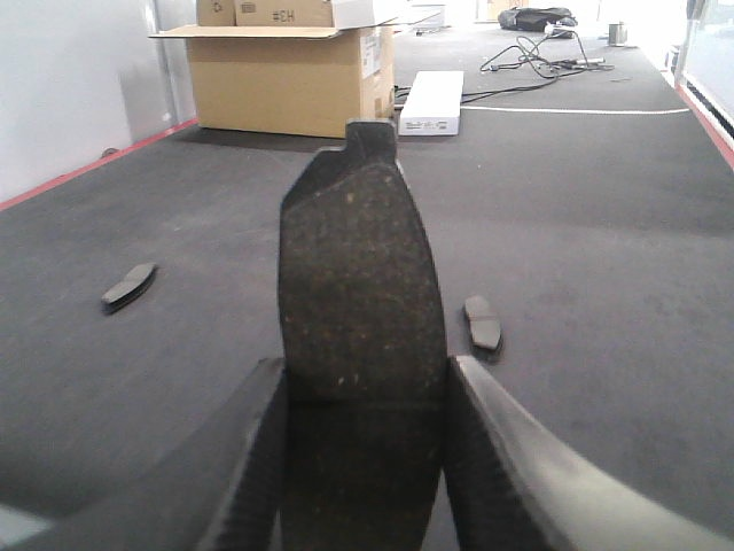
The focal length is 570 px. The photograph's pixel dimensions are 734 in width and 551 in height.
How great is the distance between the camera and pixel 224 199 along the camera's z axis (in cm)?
103.6

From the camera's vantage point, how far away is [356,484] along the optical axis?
0.130m

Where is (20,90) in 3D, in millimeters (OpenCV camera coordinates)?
(-664, -323, 1100)

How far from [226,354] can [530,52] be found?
2093 mm

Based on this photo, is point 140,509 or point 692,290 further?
point 692,290

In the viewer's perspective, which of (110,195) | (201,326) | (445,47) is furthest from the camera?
(445,47)

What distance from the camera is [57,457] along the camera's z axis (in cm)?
51.1

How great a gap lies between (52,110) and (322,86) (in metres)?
0.570

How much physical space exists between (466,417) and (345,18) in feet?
3.866

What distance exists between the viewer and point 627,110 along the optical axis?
57.90 inches

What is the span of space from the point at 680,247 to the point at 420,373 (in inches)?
31.12

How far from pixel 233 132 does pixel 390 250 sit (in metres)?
1.402

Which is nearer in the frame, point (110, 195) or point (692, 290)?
point (692, 290)

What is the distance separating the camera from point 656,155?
1.149 m

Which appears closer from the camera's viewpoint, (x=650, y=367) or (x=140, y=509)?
(x=140, y=509)

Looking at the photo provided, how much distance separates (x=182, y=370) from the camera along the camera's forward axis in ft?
1.960

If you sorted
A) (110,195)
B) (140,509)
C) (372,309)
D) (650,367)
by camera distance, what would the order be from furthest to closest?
1. (110,195)
2. (650,367)
3. (372,309)
4. (140,509)

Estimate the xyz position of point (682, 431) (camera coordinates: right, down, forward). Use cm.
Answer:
(27.5, 15.0, 49.3)

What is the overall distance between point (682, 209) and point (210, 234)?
751 millimetres

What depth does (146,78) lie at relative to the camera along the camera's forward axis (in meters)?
1.447

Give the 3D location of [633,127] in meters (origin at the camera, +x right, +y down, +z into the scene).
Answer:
(0.628, -0.303, 1.330)

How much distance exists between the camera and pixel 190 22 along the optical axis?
1601 millimetres

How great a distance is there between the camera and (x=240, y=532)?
75mm
